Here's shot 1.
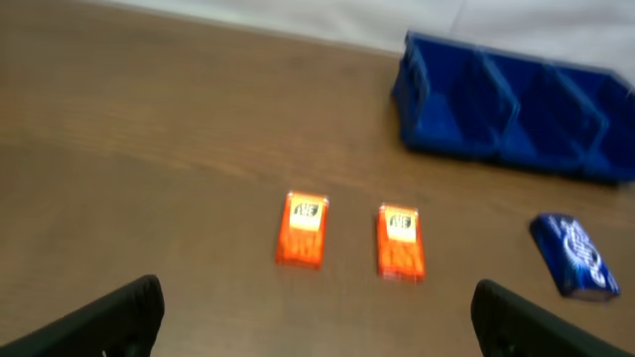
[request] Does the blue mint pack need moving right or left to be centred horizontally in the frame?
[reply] Left.
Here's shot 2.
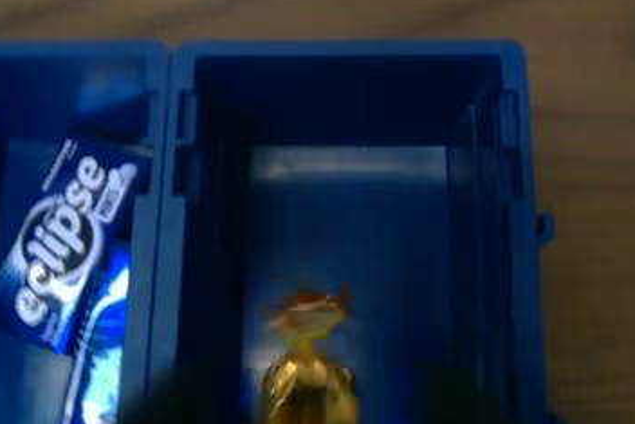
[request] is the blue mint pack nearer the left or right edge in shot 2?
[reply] Left.
